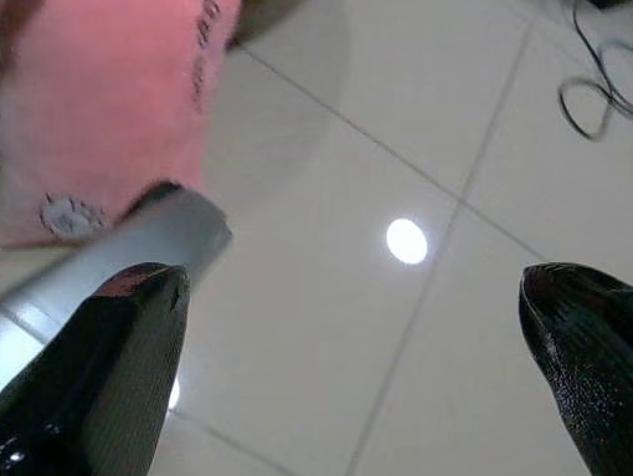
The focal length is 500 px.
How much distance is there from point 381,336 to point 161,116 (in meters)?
0.475

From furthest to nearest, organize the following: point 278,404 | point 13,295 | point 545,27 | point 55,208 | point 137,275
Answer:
point 545,27 > point 278,404 > point 55,208 > point 13,295 > point 137,275

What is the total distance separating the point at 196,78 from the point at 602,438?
0.552 m

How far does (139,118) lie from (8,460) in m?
0.544

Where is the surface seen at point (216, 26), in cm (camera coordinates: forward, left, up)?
(53.4, 10.7, 22.5)

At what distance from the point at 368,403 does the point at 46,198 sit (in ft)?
1.736

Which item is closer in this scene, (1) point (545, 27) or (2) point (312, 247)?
(2) point (312, 247)

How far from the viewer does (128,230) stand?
33.7 cm

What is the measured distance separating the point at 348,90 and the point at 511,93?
395 millimetres

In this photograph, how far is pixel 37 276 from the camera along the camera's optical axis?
272mm

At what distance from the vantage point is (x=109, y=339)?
2.71 inches

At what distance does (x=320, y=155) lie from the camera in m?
0.866

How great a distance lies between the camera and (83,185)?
0.589m

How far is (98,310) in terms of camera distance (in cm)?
7.5

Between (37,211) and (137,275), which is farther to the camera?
(37,211)

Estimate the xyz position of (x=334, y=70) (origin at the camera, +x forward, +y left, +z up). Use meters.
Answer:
(0.919, -0.032, 0.307)

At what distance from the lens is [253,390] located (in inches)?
27.89

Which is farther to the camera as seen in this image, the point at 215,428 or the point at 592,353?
the point at 215,428

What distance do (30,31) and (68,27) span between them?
0.034 m

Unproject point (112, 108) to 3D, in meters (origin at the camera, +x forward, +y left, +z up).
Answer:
(0.532, 0.218, 0.137)

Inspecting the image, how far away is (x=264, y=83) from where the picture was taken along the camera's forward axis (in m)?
0.864

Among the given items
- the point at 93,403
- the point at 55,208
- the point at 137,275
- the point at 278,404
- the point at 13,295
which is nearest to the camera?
the point at 93,403

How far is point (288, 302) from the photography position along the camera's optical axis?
76.8 centimetres
